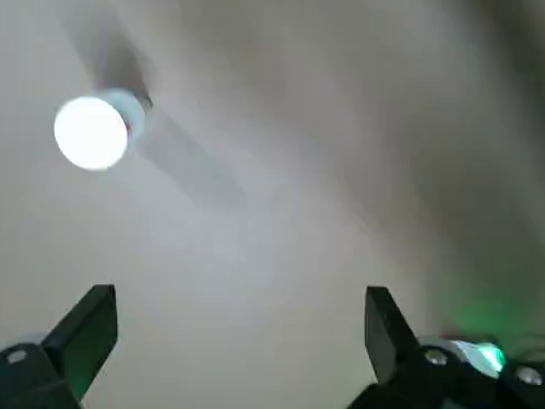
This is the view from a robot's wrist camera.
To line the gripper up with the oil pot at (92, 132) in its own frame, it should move 14.3 cm left and 4.3 cm up.
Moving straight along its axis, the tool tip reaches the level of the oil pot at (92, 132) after 20.8 cm.
